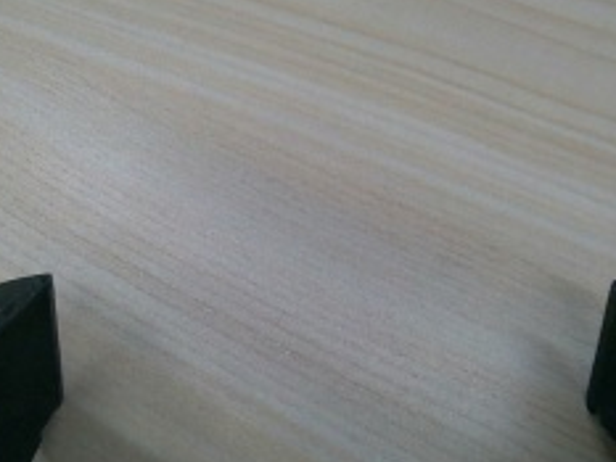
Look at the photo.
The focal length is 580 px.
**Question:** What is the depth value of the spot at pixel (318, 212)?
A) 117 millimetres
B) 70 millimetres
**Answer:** A

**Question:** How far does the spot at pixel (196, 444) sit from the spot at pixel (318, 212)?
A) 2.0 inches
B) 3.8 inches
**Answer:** A

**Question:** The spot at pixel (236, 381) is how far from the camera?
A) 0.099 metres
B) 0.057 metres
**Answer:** A

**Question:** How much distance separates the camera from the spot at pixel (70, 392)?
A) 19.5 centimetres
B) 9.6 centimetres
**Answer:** B

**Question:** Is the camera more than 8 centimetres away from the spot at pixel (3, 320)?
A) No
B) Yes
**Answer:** A

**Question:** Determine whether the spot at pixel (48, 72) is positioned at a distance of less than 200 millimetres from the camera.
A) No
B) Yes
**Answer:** B

